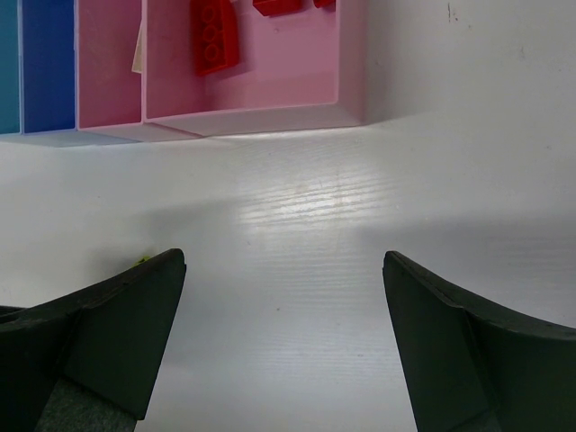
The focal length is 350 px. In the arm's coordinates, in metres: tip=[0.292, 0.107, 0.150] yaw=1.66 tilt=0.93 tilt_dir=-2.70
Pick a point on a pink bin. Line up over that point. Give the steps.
Pink bin: pixel (297, 80)
Where the gripper would land: (363, 235)
Gap right in the picture ≈ -0.052 m
Gap up in the picture ≈ 0.123 m
Picture right, in the arm's axes = (cos(yaw), sin(yaw)) = (cos(1.66), sin(1.66)) = (-0.089, 0.996)
Picture up, in the arm's axes = (-sin(yaw), cos(yaw)) = (-0.996, -0.089)
Move = gap right × picture right + gap up × picture up = -0.052 × (-0.089, 0.996) + 0.123 × (-0.996, -0.089) = (-0.118, -0.063) m
New position = tip + move = (0.292, 0.107) + (-0.118, -0.063) = (0.174, 0.044) m
Distance to move = √((-0.118)² + (-0.063)²) = 0.134 m
Lined up before moving (within 0.02 m)? 0.134 ≥ 0.02, so no
